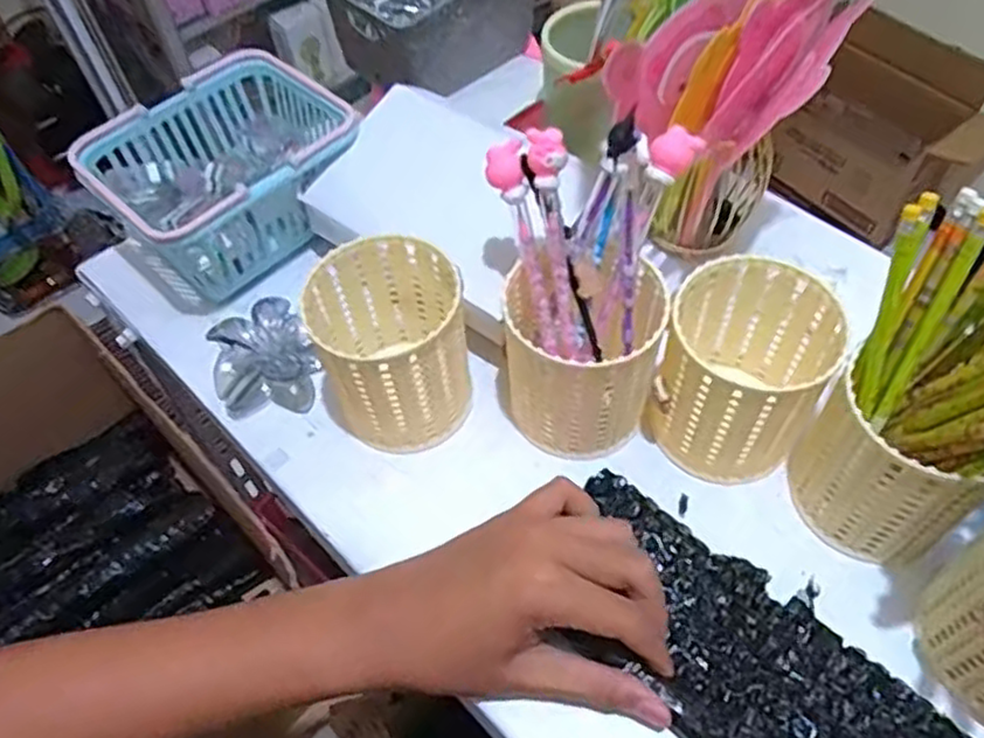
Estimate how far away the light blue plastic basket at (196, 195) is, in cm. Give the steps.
Edges: (136, 254), (342, 99)
Physical size ≈ 18.0 cm
Size in pixels = √((342 - 136)² + (254 - 99)²) = 258 px
Focal length ≈ 760 px
Depth = focal length × physical size / size in pixels = 760 × 18.0 / 258 = 53.0 cm
